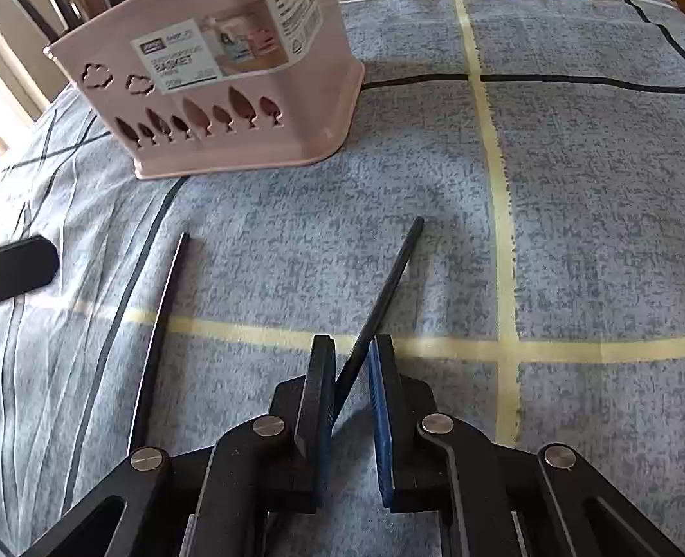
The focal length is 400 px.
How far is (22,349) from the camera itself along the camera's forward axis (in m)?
0.178

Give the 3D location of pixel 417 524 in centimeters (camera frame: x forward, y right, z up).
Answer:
(9.9, 2.1, -7.3)

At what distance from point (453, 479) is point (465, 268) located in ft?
0.282

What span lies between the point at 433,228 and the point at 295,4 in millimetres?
109

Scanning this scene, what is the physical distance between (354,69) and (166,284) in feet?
0.531

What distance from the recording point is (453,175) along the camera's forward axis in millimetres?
159

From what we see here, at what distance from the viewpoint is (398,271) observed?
143mm

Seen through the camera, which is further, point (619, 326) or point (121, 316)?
point (121, 316)

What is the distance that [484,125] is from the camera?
0.170 meters

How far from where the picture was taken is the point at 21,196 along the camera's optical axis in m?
0.281

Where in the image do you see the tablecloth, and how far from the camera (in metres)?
[640,217], 0.123 metres

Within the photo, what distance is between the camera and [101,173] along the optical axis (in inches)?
9.65

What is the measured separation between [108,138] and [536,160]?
305 millimetres

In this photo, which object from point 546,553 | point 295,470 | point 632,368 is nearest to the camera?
point 546,553

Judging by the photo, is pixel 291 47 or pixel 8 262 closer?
pixel 8 262

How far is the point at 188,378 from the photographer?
0.475ft

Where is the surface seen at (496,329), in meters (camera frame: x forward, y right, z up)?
(0.123, 0.050, -0.017)

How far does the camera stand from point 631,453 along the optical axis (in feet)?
0.293
